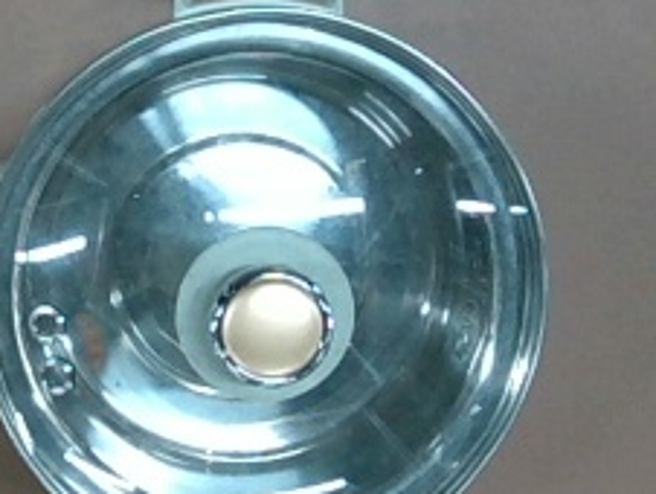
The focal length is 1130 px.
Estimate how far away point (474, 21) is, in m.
0.588
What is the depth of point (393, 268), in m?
0.573
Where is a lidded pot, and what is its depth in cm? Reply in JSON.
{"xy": [253, 318], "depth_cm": 41.9}
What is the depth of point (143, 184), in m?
0.557
